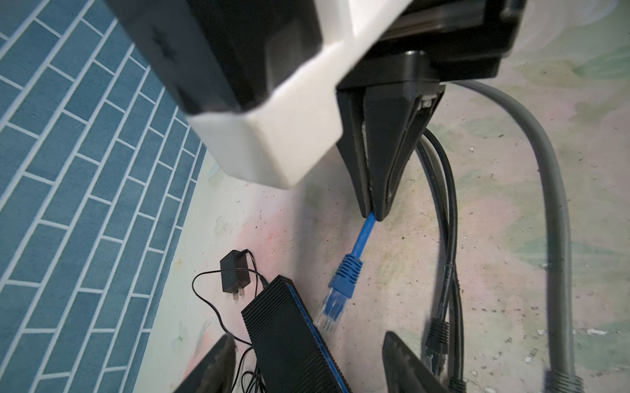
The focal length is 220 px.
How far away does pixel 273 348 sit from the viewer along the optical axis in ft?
0.768

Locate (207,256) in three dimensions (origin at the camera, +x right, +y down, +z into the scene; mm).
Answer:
(-187, 74, 420)

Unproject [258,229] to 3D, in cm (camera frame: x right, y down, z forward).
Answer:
(-7.9, 2.3, 36.2)

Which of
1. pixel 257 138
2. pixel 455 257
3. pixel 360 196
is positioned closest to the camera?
pixel 257 138

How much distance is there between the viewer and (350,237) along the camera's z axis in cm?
26.0

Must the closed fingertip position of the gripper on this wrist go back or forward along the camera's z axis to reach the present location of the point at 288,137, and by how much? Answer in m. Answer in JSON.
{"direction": "back", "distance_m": 0.045}

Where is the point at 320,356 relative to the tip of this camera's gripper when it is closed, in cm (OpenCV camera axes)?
(1.4, 7.2, 11.2)

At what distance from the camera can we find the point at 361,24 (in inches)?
2.07

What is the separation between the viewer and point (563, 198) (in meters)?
0.167

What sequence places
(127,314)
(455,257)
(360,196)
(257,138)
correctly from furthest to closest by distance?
(127,314) > (455,257) > (360,196) > (257,138)

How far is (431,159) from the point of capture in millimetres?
234

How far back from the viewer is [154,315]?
0.487m

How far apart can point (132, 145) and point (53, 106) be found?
0.398 feet

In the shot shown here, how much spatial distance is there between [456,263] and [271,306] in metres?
0.193

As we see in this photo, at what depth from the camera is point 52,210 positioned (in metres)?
0.378

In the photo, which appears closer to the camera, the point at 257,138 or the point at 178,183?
the point at 257,138

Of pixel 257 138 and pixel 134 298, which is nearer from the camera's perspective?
pixel 257 138

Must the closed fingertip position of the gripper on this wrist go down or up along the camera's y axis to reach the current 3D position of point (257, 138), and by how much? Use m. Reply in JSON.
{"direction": "up", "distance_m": 0.066}

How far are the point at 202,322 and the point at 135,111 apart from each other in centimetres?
46.3

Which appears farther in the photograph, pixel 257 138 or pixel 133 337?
pixel 133 337

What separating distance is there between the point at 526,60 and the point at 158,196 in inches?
25.47

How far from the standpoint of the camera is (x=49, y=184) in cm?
37.9

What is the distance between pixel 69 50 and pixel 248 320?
1.927 feet

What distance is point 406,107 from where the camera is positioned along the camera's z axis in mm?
91

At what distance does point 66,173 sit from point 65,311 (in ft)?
0.745

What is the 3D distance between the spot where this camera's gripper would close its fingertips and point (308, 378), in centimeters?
14.2

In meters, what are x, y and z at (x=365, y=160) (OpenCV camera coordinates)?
(0.034, -0.029, 0.128)
